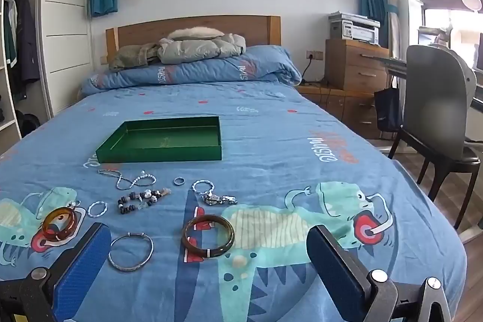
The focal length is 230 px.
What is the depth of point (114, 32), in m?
1.763
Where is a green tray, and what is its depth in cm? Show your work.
Location: (167, 139)
Edges: (104, 141), (220, 138)
Apparent span = sqrt((220 - 104)^2 + (141 - 138)^2) = 116 px
True span ≈ 31.3 cm
Distance = focal length * true span / apparent span = 230 * 31.3 / 116 = 62.1 cm
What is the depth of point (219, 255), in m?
0.286
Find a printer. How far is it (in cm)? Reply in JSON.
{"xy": [346, 26], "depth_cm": 142.2}
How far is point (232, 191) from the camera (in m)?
0.407
